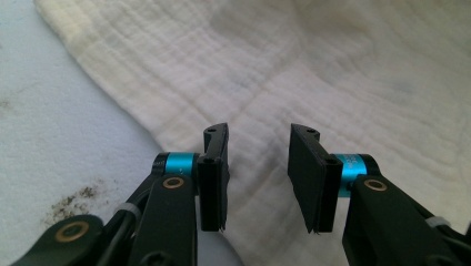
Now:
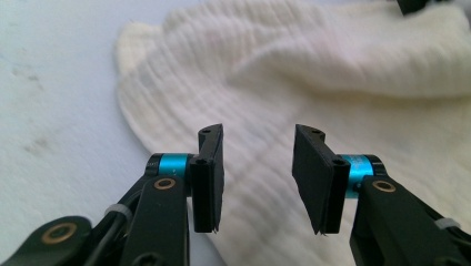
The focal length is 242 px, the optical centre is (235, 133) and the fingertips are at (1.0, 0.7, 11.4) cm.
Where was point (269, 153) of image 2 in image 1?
[253, 100]
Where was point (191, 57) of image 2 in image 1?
[156, 8]
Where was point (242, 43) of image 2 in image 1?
out of view
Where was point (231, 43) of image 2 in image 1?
out of view
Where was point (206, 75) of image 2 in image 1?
[180, 22]
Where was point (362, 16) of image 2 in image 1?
out of view
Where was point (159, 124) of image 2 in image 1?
[132, 80]
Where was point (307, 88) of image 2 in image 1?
[297, 25]
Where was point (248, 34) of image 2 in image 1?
out of view
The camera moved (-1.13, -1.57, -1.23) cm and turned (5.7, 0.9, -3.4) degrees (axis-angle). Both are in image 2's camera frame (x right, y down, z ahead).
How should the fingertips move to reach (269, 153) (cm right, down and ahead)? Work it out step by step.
Match in image 1: (253, 100)
Lens distortion: small
Corrected for the turn = (253, 100) rotated by (-5.7, -0.9, 3.4) degrees = (250, 125)
Parallax in y = 125 - 153 = -28 px
Pixels from centre = 125 - 133 = -8 px
Depth = (focal length * move down - pixels from centre * move ahead) / parallax = (242 * (-1.57) - (-8) * (-1.23)) / (-28) = (-379.94 - 9.84) / (-28) = -389.78 / (-28) = 13.9 cm
Right of the camera = (x - centre x) * depth / focal length = (269 - 235) * 13.9 / 242 = 2.0 cm
Down from the camera = (y - centre y) * depth / focal length = (153 - 133) * 13.9 / 242 = 1.1 cm
Offset = (right, down, depth) - fingertips = (2.0, 1.1, 13.9) - (1.0, 0.7, 11.4) = (1.0, 0.4, 2.5) cm
Between the fingers? no
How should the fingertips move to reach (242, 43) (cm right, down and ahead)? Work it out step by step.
Match in image 1: out of view, so can't triangulate
Depth by eye ≈ 17.5 cm
Right of the camera = (x - centre x) * depth / focal length = (242 - 235) * 17.5 / 242 = 0.5 cm
Down from the camera = (y - centre y) * depth / focal length = (43 - 133) * 17.5 / 242 = -6.5 cm
Offset = (right, down, depth) - fingertips = (0.5, -6.5, 17.5) - (1.0, 0.7, 11.4) = (-0.5, -7.2, 6.1) cm
Between the fingers? no
